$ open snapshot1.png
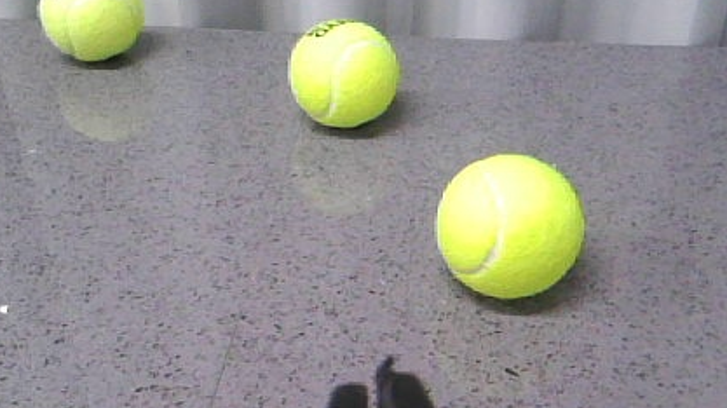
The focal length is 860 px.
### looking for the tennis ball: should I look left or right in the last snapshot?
Right

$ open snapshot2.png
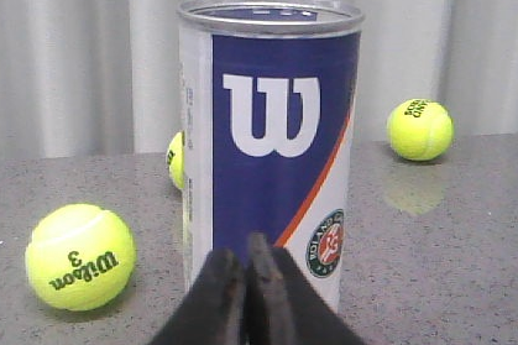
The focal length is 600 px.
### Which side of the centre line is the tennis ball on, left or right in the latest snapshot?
Left

